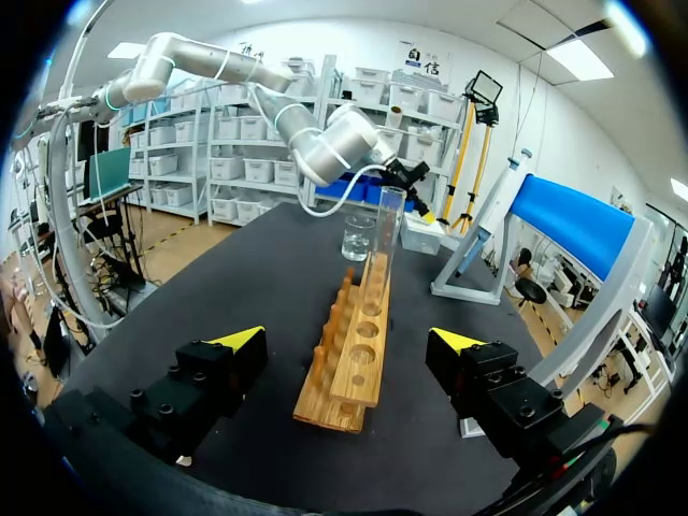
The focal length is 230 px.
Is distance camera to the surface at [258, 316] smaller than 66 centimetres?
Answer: Yes
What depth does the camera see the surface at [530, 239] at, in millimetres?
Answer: Roughly 2058 millimetres from the viewpoint.
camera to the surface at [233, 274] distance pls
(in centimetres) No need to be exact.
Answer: Estimated at 38 centimetres.
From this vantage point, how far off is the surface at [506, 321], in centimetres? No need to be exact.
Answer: I'd estimate 35 centimetres.
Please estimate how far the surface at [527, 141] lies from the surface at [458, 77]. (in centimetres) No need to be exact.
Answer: Around 108 centimetres.
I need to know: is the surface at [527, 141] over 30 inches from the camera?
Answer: Yes
